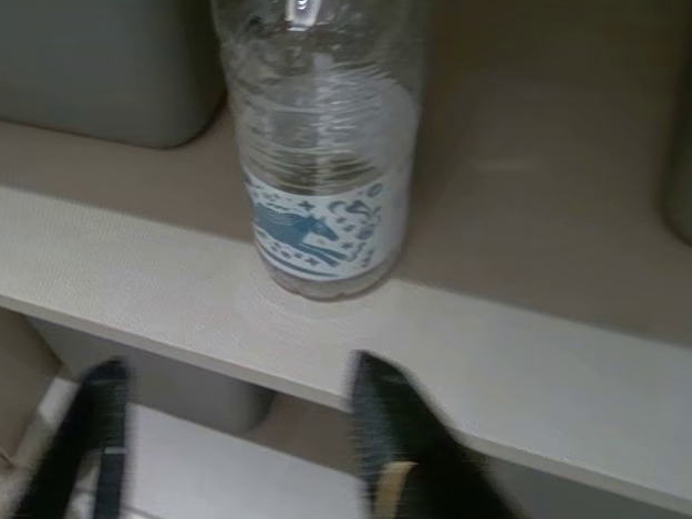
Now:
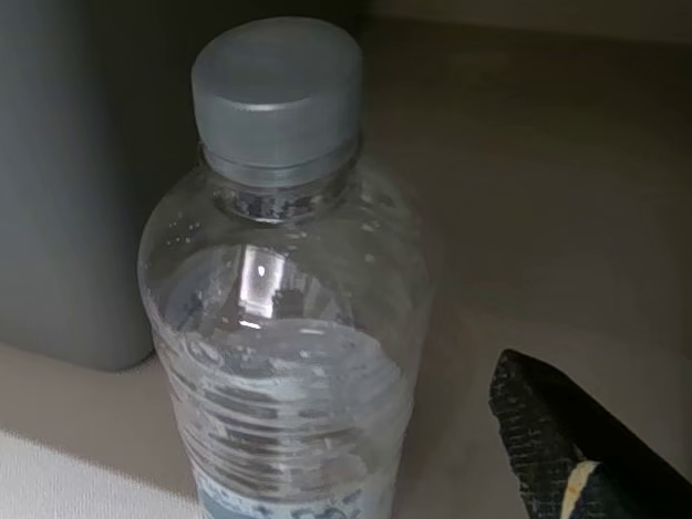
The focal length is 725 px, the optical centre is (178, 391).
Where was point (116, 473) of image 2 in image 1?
[181, 226]
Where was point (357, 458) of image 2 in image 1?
[377, 150]
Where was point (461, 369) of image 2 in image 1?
[468, 121]
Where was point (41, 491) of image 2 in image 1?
[120, 245]
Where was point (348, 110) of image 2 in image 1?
out of view
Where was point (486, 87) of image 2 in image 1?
out of view
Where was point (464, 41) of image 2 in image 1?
out of view
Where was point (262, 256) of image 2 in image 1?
out of view
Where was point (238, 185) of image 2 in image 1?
out of view
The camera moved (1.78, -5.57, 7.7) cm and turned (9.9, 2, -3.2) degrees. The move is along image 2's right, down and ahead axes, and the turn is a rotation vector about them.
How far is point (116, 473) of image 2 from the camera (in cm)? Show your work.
In image 1: (181, 226)
Lens distortion: small
With the camera's turn undone = (181, 226) rotated by (-9.9, -2, 3.2) degrees = (161, 354)
Shift in y = 354 - 473 = -119 px
Pixels from centre = 354 - 391 = -37 px
Depth = (focal length · move down - pixels from centre · move ahead) / shift = (725 · (-5.57) - (-37) · 7.7) / (-119) = (-4038.25 - (-284.9)) / (-119) = -3753.35 / (-119) = 31.5 cm
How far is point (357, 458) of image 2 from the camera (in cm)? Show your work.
In image 1: (377, 150)
Lens distortion: small
With the camera's turn undone = (377, 150) rotated by (-9.9, -2, 3.2) degrees = (352, 294)
Shift in y = 294 - 458 = -164 px
Pixels from centre = 294 - 391 = -97 px
Depth = (focal length · move down - pixels from centre · move ahead) / shift = (725 · (-5.57) - (-97) · 7.7) / (-164) = (-4038.25 - (-746.9)) / (-164) = -3291.35 / (-164) = 20.1 cm
